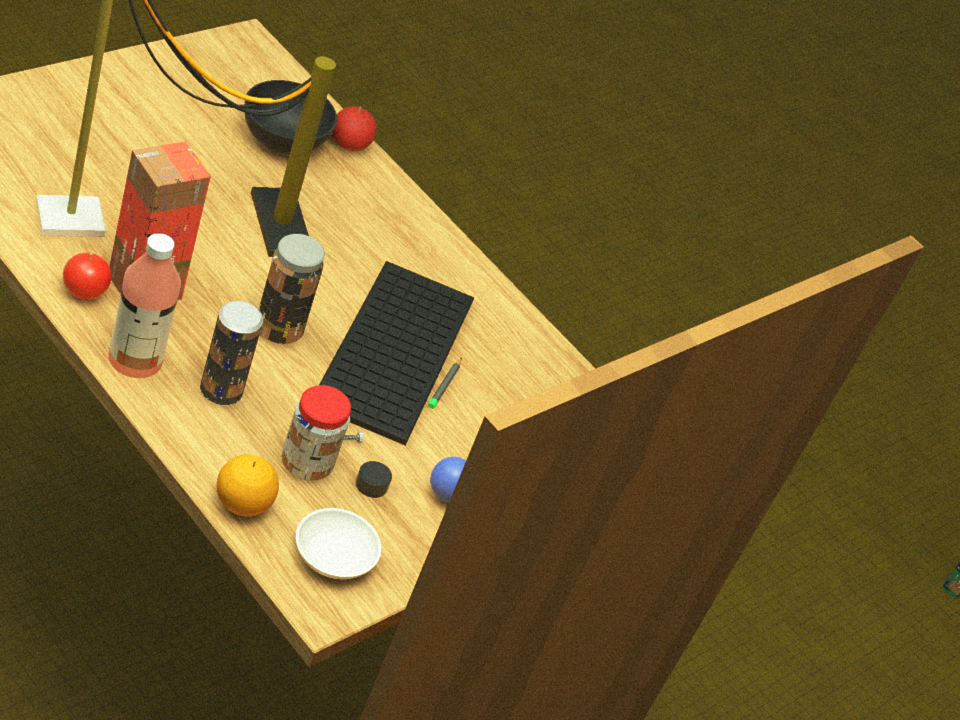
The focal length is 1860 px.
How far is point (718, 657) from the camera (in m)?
3.39
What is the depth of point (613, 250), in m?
4.14
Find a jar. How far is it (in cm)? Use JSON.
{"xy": [316, 432], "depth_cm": 216.0}
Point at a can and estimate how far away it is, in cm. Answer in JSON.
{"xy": [231, 353], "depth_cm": 220.2}
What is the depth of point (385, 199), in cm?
263.5
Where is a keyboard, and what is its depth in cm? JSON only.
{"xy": [396, 350], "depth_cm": 239.8}
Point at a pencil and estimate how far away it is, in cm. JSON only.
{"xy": [444, 384], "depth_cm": 239.0}
